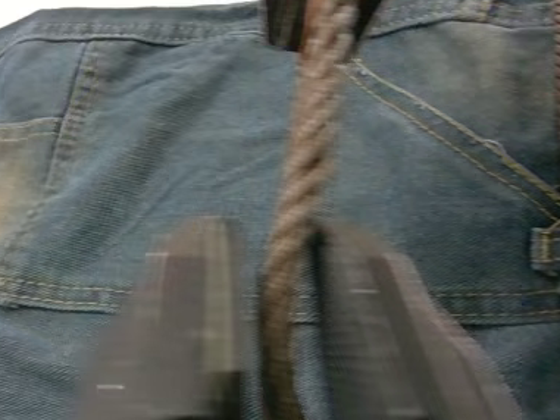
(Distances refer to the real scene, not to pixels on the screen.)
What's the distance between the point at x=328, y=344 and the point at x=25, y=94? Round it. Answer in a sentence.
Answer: They're about 10 in apart.
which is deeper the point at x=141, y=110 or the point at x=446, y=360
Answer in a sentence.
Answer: It's the point at x=141, y=110.
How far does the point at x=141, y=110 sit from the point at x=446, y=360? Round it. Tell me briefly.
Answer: About 9 in, straight-line.
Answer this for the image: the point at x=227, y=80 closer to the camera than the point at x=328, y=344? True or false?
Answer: False.
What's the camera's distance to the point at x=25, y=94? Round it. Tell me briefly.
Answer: Looks like 11 in.
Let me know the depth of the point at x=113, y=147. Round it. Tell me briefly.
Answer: Close to 10 in.
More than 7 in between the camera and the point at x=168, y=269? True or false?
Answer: False.
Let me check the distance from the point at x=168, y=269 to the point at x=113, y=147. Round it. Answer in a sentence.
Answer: They're about 7 in apart.
